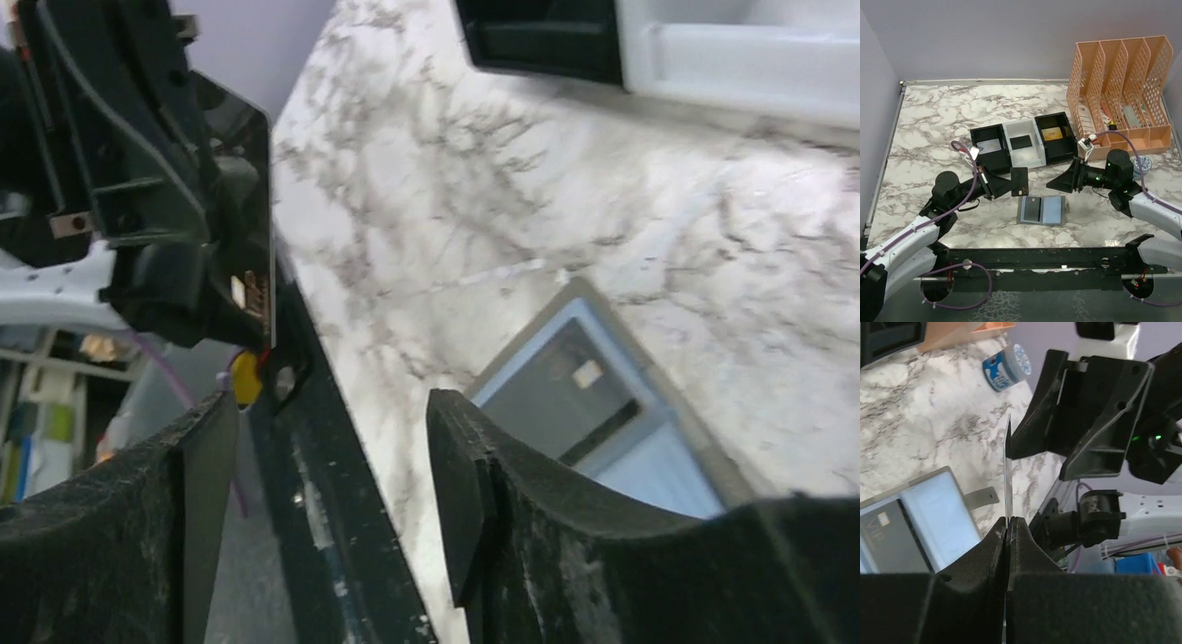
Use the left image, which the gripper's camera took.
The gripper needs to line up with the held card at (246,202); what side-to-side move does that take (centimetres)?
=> left: 3.5
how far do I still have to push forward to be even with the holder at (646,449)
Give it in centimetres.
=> 2.2
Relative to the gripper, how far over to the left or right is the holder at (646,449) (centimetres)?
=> right: 11.6
